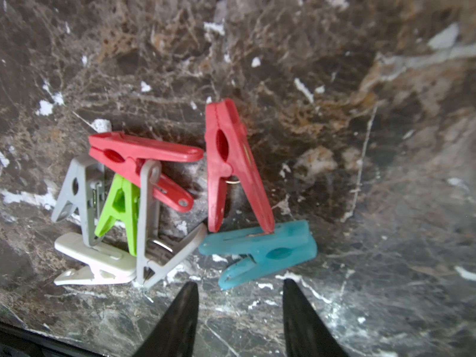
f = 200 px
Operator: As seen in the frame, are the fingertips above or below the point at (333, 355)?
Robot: Above.
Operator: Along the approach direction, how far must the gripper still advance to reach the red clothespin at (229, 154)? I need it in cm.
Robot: 1.2 cm.
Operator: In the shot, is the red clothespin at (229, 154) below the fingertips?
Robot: No.
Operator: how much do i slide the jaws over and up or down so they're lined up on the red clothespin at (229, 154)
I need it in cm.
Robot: Left: 0.5 cm, up: 6.0 cm.
